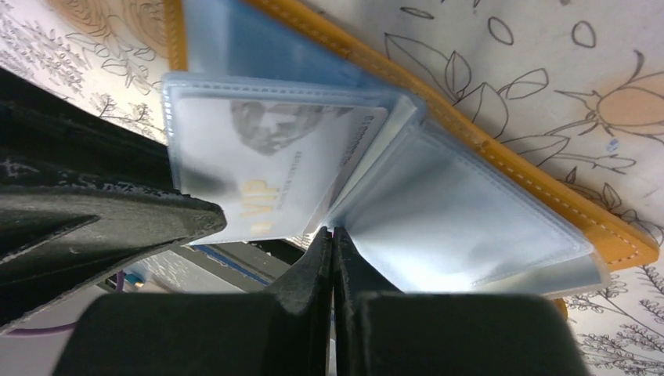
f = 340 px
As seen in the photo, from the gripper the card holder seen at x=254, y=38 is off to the left.
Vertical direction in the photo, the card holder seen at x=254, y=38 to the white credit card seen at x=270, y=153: down.
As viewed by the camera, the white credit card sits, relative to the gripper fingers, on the left.
